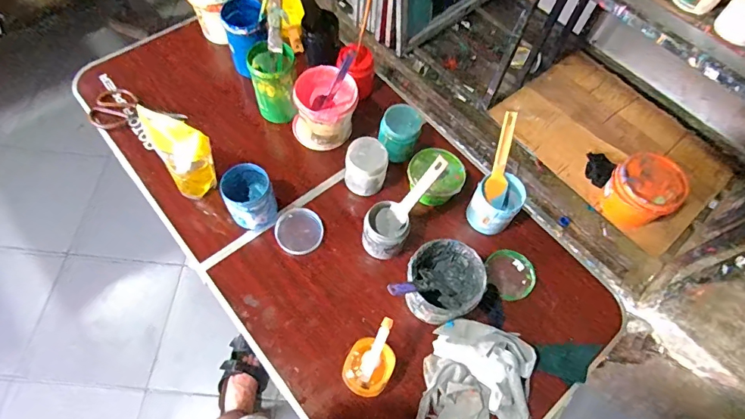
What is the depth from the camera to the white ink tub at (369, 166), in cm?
87.1
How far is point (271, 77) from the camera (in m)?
0.890
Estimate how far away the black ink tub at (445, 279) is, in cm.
75.9
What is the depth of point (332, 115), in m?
0.856
